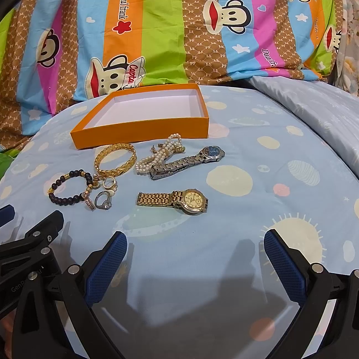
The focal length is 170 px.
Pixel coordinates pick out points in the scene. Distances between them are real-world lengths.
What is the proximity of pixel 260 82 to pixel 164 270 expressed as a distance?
531mm

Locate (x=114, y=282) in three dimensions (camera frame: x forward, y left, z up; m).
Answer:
(0.109, 0.052, -0.079)

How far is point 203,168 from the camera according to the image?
19.0 centimetres

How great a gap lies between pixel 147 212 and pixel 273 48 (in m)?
0.770

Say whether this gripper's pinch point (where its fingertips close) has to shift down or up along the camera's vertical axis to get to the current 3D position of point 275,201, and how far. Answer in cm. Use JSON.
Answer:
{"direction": "up", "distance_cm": 1.9}

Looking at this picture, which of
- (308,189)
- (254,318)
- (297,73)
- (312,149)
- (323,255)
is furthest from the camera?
(297,73)

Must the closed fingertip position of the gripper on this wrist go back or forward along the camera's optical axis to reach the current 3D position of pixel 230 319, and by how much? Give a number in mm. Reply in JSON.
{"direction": "back", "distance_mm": 43}

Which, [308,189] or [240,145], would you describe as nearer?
[308,189]

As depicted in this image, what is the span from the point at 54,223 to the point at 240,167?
20.2cm

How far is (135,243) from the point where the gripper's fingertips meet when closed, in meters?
0.052

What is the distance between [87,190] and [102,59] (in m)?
0.506

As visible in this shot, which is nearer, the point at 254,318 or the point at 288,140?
the point at 254,318

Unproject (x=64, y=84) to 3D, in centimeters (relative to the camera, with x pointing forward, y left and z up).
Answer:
(46.4, 44.2, 35.8)

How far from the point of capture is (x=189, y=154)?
0.688ft

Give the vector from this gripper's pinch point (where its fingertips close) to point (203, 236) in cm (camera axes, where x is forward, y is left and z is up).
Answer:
(0.6, -0.6, -0.5)

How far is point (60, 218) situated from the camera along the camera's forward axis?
131 millimetres

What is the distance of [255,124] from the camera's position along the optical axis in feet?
0.872

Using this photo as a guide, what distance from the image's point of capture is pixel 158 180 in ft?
0.591

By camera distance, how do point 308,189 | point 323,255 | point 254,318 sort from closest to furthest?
point 254,318 < point 323,255 < point 308,189

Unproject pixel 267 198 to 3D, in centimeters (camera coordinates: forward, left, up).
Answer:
(15.3, -8.7, -1.8)

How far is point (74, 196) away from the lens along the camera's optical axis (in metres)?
0.175

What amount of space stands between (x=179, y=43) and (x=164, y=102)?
31.5cm

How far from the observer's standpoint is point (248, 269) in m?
0.109

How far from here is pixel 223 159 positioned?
0.652 ft

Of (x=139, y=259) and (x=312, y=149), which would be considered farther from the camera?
(x=312, y=149)

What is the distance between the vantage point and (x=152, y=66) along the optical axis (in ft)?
1.575

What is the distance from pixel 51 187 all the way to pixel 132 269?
16.0 centimetres
